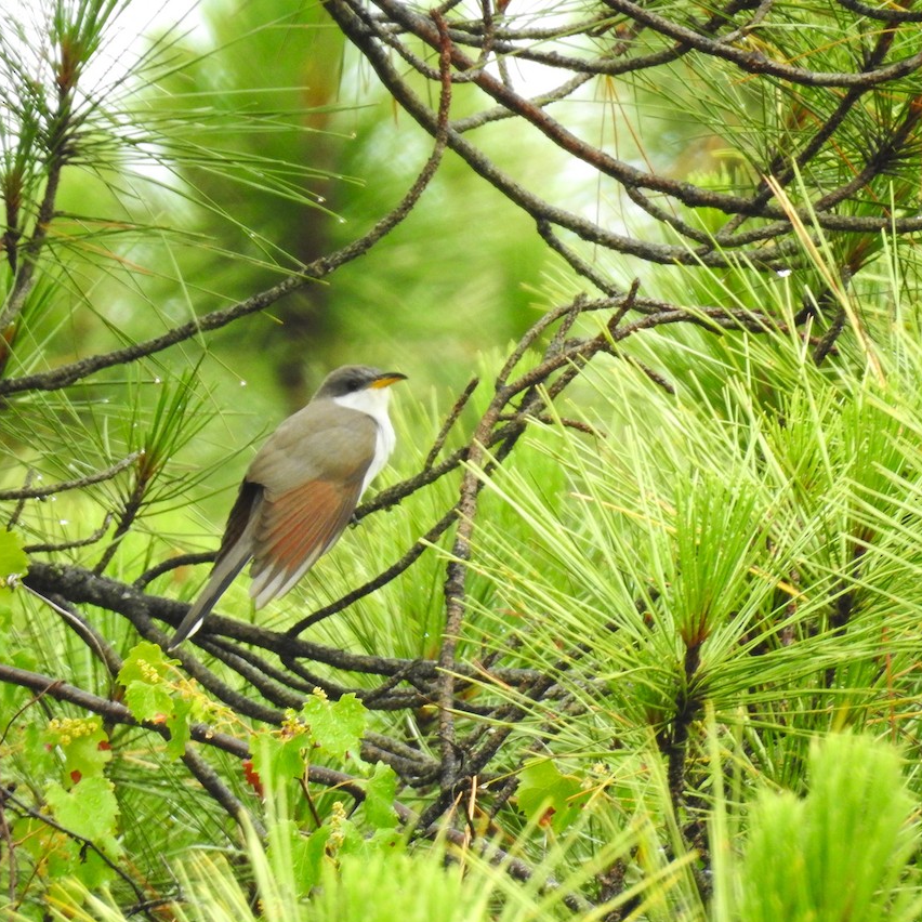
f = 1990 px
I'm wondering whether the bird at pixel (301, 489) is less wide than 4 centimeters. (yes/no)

no

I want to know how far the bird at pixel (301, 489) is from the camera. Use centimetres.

146

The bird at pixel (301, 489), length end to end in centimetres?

26

